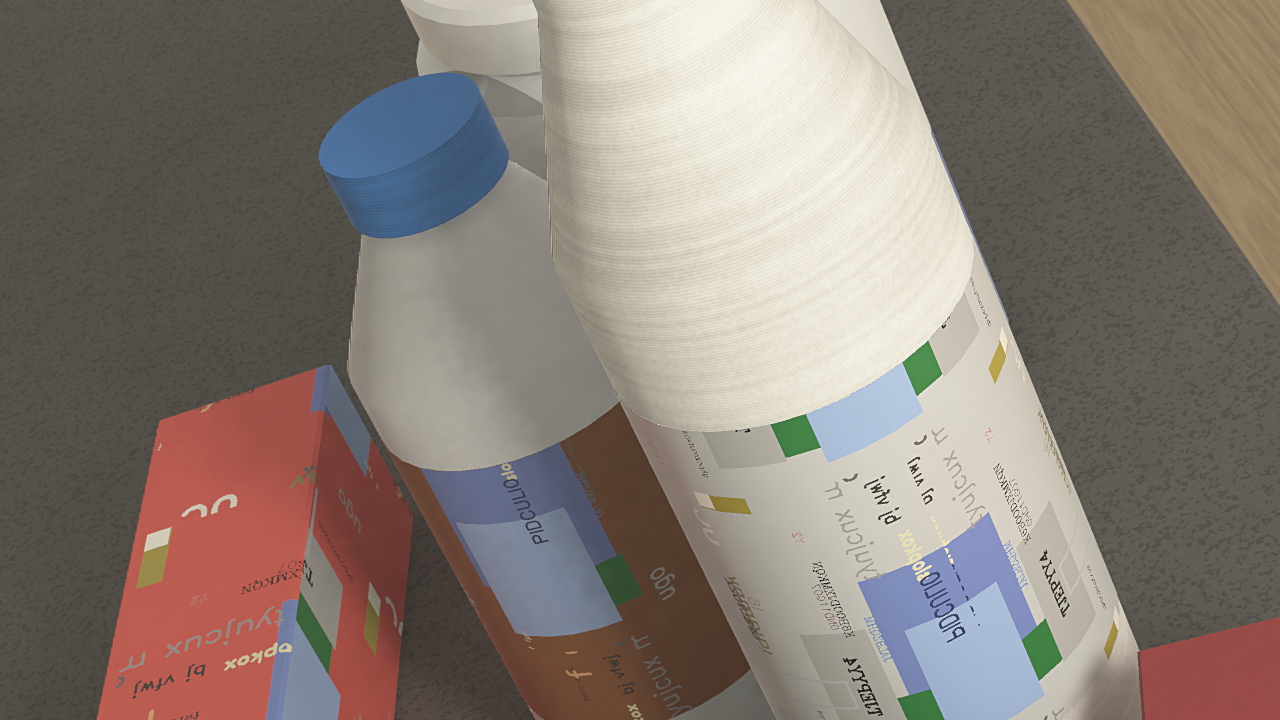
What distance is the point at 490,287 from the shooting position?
55.4 cm

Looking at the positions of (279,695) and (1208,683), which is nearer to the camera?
(1208,683)

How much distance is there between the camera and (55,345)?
834mm

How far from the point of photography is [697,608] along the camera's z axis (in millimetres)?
587

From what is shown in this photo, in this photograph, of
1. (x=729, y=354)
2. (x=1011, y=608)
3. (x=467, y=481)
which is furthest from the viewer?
(x=467, y=481)

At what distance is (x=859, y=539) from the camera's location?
1.610 feet

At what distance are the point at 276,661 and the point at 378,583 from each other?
6.6 centimetres

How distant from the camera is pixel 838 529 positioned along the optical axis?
1.606ft

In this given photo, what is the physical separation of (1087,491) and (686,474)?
0.506 ft

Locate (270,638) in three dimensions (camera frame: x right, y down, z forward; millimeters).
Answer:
(-69, 52, 613)

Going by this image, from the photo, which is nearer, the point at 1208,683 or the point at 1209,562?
the point at 1208,683

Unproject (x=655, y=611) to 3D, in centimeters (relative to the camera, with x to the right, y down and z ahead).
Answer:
(0.3, 4.5, 58.4)

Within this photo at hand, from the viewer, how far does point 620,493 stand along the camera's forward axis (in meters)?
0.571

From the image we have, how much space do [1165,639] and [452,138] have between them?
15.8 cm

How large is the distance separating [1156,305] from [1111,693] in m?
0.156

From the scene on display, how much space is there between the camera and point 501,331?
1.819 ft

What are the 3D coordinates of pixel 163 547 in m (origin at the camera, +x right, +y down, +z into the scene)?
(-0.095, 0.038, 0.652)

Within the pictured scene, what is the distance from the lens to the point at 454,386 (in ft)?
1.827

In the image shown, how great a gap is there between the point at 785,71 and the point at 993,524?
82 millimetres

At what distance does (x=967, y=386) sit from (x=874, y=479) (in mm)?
20

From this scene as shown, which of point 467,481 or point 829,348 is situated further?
point 467,481

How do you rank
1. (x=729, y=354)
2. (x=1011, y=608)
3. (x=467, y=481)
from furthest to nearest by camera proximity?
(x=467, y=481) → (x=1011, y=608) → (x=729, y=354)

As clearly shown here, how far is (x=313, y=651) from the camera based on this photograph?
620 mm
